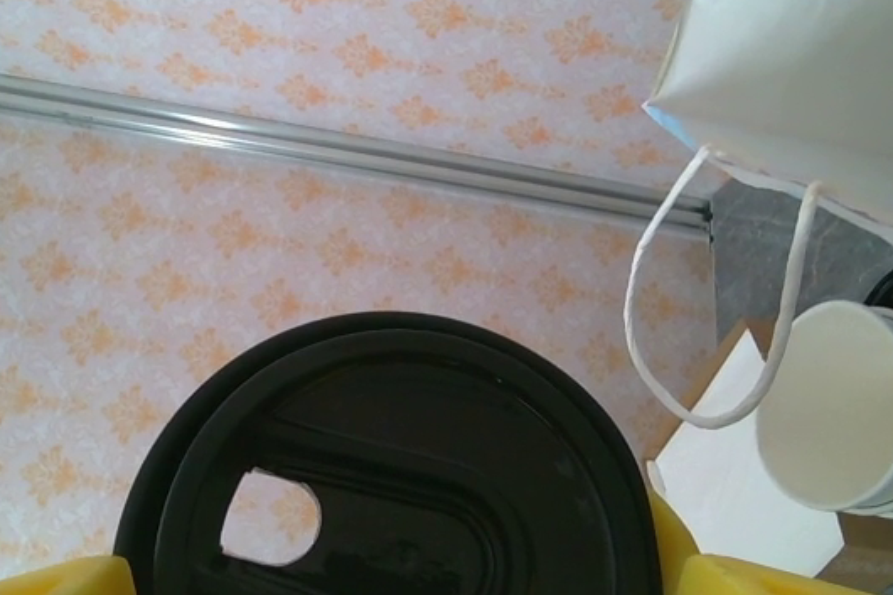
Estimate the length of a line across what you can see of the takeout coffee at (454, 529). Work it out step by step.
Real size: about 8.0 cm
Endpoints: (118, 529), (652, 529)
Size in the image = 652 - 118 = 534 px
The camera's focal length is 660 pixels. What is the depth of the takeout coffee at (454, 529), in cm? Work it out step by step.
Distance from the camera = focal length * real size / size in the image = 660 * 8.0 / 534 = 9.9 cm
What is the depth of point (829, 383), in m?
0.282
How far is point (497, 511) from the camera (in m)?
0.100
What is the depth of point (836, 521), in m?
0.411
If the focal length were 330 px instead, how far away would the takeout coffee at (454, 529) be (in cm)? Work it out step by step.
Distance from the camera = focal length * real size / size in the image = 330 * 8.0 / 534 = 4.9 cm
